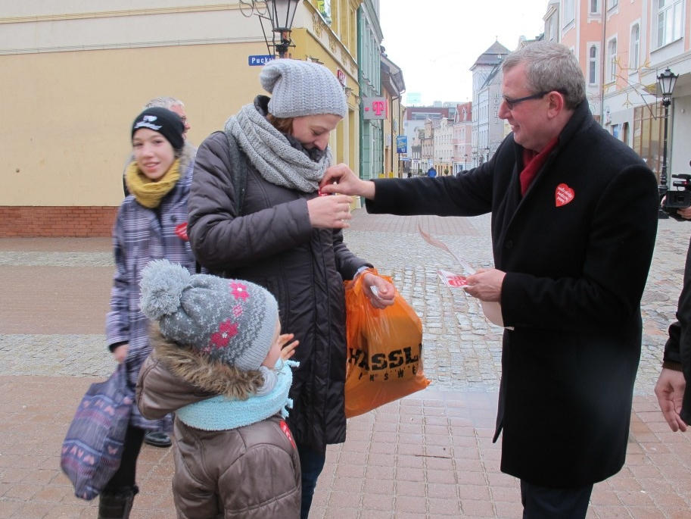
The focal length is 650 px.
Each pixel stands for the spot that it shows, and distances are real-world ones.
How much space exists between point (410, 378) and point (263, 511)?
3.08 ft

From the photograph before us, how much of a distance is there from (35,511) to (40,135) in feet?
39.8

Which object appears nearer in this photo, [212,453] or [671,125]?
[212,453]

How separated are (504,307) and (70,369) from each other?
4.25 metres

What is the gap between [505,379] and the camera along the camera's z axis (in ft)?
7.47

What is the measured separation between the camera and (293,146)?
7.10 ft

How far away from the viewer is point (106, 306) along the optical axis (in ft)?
24.4

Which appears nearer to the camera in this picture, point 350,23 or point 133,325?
point 133,325

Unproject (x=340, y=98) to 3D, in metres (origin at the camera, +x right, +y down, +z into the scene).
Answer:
(-0.02, -0.55, 2.23)

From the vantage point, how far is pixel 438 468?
361 cm

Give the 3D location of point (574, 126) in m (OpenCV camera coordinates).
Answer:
(0.70, -0.41, 2.01)

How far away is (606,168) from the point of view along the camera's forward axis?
1.93 m

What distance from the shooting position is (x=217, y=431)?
1.99 metres

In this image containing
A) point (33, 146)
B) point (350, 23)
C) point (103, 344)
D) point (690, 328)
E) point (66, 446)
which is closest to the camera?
point (690, 328)

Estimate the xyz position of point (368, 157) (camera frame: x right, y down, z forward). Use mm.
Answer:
(940, -4070, 26261)

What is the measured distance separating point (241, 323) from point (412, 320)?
885 mm

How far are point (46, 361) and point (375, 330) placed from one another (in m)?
4.00

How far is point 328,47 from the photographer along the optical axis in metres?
16.3

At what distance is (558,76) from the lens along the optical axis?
77.4 inches

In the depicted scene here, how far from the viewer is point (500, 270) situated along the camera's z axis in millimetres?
2267

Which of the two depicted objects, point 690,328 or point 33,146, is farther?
point 33,146

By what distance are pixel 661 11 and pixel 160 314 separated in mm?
25433

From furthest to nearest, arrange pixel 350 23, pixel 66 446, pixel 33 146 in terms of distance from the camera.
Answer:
1. pixel 350 23
2. pixel 33 146
3. pixel 66 446
